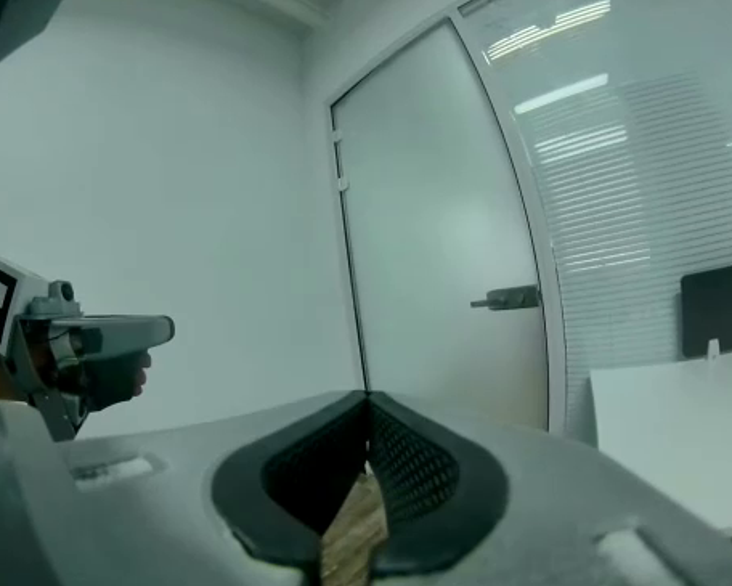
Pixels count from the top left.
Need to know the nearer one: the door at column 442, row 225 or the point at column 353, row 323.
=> door at column 442, row 225
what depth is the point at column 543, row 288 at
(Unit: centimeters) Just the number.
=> 64.3
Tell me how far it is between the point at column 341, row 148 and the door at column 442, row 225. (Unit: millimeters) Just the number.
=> 810
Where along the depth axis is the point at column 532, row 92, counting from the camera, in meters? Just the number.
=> 0.557
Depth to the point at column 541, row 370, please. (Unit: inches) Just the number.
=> 27.0
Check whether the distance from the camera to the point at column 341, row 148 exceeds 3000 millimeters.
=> No
